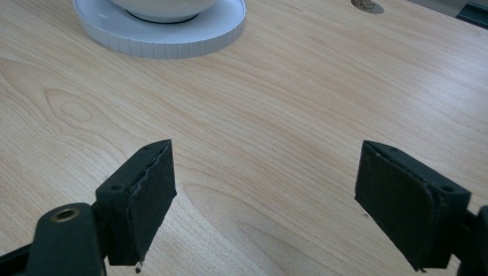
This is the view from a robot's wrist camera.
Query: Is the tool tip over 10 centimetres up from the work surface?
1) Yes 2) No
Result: 2
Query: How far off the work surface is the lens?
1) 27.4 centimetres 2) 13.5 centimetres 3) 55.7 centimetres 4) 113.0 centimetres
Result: 2
